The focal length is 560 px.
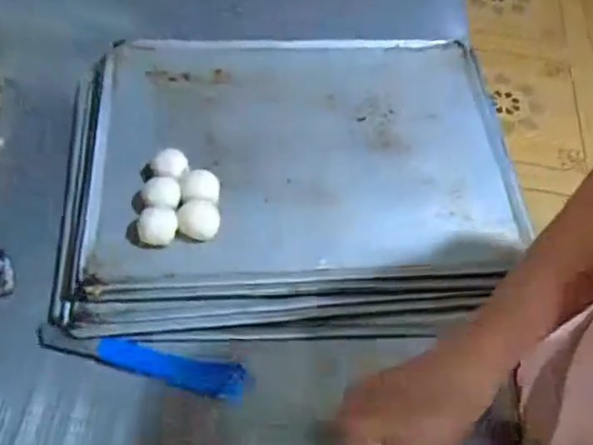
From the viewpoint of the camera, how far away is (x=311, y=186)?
596 millimetres

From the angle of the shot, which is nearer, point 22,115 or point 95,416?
point 95,416

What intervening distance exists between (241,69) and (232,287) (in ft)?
0.958

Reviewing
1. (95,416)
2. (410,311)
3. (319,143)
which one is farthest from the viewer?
(319,143)

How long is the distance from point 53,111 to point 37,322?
0.264 m

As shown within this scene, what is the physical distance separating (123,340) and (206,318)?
0.078m

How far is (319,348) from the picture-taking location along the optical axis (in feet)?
1.744

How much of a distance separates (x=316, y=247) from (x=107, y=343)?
0.712 ft

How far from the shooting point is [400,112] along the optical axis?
2.164 feet

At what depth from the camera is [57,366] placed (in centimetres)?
50.1

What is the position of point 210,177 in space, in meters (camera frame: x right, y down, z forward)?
(-0.088, -0.045, 0.568)

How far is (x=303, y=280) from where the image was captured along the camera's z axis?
1.778ft

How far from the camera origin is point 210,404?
500mm

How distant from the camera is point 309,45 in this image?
0.696m

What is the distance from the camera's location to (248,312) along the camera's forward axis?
20.95 inches

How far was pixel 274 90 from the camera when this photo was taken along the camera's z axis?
66.3cm

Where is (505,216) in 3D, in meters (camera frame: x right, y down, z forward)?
(0.217, -0.006, 0.580)

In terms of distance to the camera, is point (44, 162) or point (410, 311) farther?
point (44, 162)

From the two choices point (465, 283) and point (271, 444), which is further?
point (465, 283)

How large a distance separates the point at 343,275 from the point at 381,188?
114mm

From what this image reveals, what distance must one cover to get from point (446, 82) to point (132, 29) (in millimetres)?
520

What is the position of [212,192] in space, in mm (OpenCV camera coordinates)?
(-84, -30, 563)

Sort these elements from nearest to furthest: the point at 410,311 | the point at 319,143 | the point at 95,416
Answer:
the point at 95,416, the point at 410,311, the point at 319,143
